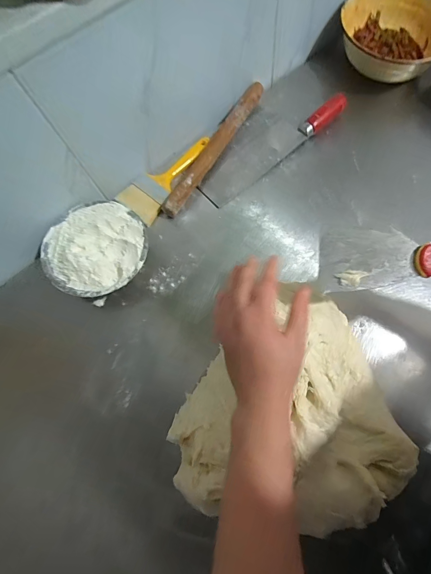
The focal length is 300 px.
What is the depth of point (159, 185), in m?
0.511
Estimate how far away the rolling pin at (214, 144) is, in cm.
51.7
